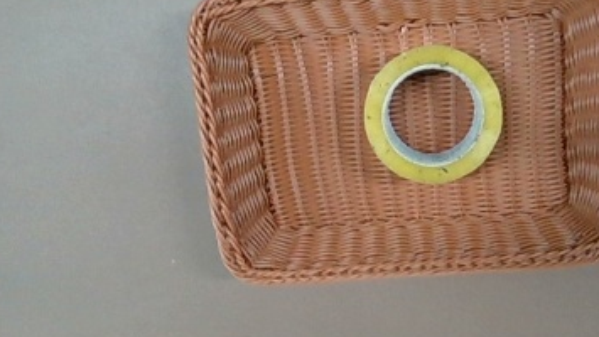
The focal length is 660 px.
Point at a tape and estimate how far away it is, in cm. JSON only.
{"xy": [427, 167], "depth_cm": 54.8}
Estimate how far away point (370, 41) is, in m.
0.576
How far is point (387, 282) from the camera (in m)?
0.622
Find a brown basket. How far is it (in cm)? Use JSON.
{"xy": [289, 54], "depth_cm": 58.1}
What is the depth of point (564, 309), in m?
0.618
